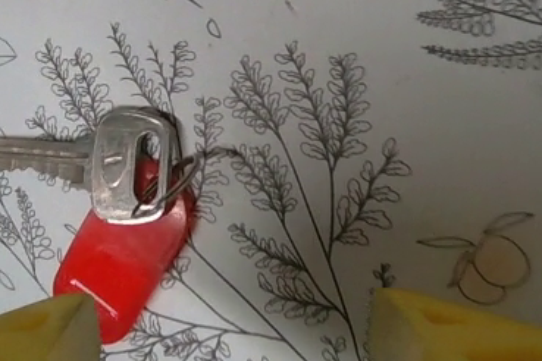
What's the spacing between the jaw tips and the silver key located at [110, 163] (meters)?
0.047

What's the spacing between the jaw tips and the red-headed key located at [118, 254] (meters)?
0.042

